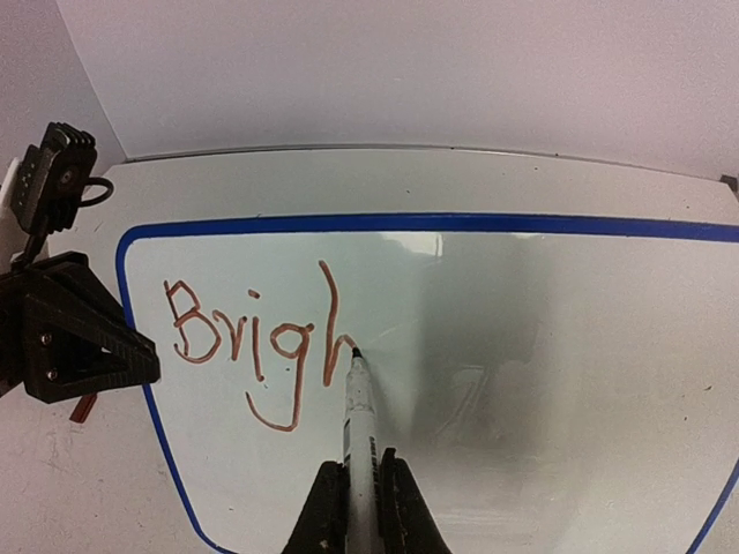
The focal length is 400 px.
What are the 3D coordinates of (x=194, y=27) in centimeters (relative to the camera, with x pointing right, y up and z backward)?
(-26.4, 39.8, -51.0)

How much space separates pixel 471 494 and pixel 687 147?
1.852 feet

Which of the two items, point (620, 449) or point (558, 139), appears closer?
point (620, 449)

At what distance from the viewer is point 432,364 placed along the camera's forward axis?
0.144 meters

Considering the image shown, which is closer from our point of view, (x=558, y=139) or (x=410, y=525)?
(x=410, y=525)

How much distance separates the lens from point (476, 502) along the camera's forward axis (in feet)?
0.508

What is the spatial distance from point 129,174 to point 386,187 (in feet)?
1.740

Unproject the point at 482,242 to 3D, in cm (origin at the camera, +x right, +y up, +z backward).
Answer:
(4.0, 1.1, -12.8)

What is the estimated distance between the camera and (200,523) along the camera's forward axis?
208 millimetres

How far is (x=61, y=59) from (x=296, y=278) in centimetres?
83.4

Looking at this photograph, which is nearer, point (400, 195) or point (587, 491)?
point (587, 491)

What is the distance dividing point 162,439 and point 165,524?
0.399 feet

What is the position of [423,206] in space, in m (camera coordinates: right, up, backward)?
(0.071, 0.081, -0.444)

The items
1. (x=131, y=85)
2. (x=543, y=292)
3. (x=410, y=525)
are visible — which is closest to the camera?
(x=410, y=525)

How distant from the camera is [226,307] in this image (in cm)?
16.1

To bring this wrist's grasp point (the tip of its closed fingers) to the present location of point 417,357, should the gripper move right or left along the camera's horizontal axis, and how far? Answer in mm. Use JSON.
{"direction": "right", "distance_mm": 19}

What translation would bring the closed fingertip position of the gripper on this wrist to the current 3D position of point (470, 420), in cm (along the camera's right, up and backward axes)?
(4.1, -0.5, -5.1)

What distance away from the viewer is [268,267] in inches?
5.95

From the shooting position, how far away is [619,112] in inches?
16.77

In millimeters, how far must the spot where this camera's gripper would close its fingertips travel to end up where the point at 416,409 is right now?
59

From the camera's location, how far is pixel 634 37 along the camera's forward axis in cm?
34.5

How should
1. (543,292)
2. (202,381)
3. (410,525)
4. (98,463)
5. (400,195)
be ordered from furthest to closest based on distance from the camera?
(400,195)
(98,463)
(202,381)
(543,292)
(410,525)

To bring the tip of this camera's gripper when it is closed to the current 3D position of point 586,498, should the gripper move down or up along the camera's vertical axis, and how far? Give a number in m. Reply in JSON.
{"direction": "down", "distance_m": 0.051}

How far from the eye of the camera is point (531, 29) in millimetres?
392

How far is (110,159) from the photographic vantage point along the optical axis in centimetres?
75.4

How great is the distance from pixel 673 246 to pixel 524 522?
5.46 inches

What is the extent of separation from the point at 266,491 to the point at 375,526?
0.142 m
